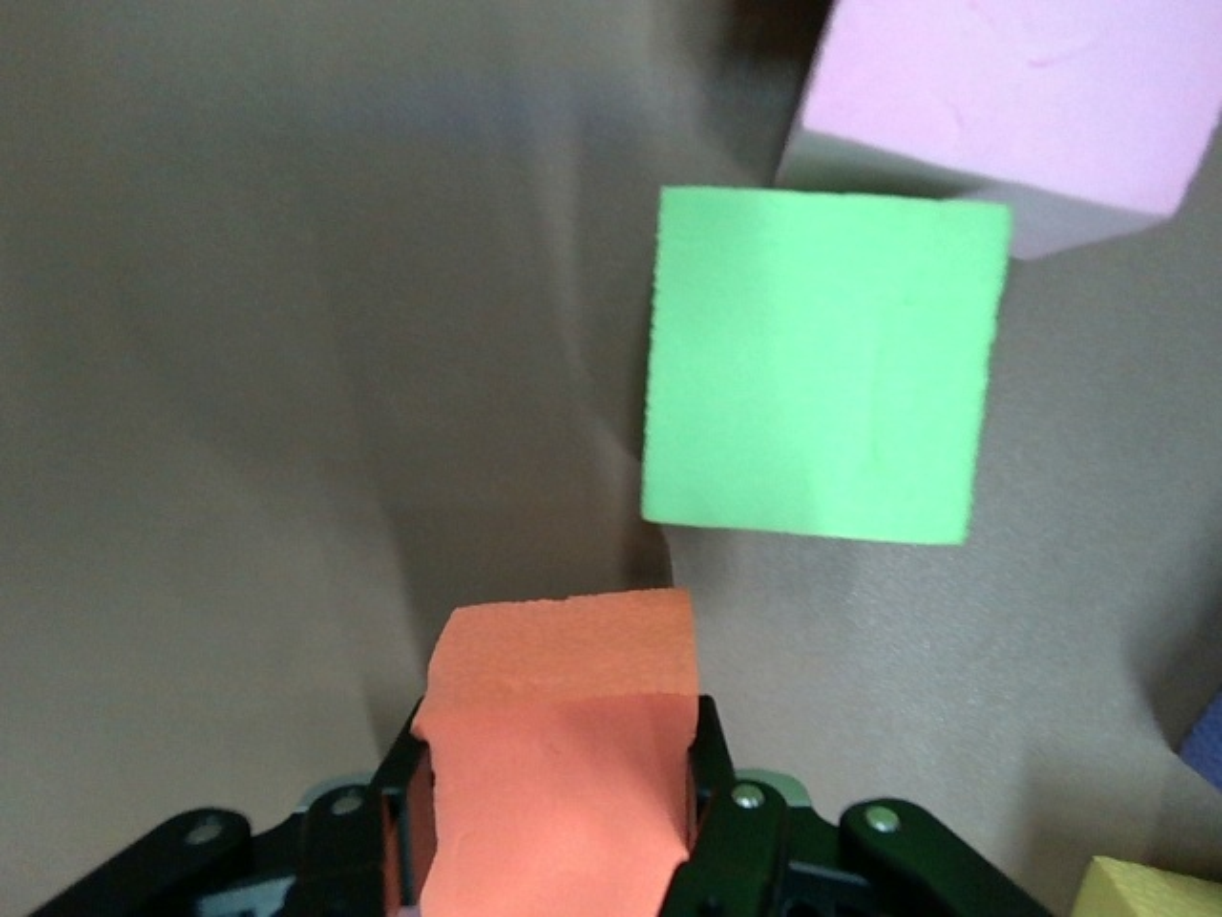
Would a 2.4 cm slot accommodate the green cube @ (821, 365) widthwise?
No.
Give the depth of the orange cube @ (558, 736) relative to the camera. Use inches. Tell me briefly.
The orange cube @ (558, 736) appears at a camera distance of 5.3 in.
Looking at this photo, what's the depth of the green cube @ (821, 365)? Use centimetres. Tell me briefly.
The estimated depth of the green cube @ (821, 365) from the camera is 12.9 cm.
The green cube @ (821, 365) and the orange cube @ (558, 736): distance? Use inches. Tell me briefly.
The green cube @ (821, 365) and the orange cube @ (558, 736) sit about 3.2 in from each other.
